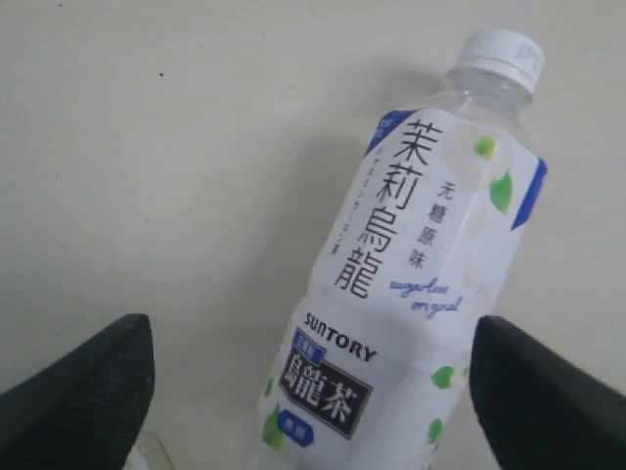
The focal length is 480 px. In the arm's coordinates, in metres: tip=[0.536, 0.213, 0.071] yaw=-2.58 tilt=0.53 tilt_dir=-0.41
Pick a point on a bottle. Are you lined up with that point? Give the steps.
Bottle: pixel (368, 379)
Spot straight below the gripper: (338, 326)
Gap right in the image: about 0.008 m
Gap up in the image: about -0.015 m
Image right, in the arm's axes = (cos(yaw), sin(yaw)) = (cos(-2.58), sin(-2.58)) = (-0.846, -0.533)
Image up, in the arm's axes = (-sin(yaw), cos(yaw)) = (0.533, -0.846)
Move = gap right * image right + gap up * image up = 0.008 * (-0.846, -0.533) + (-0.015) * (0.533, -0.846) = (-0.015, 0.008) m
New position = tip + move = (0.536, 0.213) + (-0.015, 0.008) = (0.521, 0.221) m
Distance to move = sqrt((-0.015)^2 + 0.008^2) = 0.017 m
Lined up (within 0.02 m)? 0.017 < 0.02, so yes
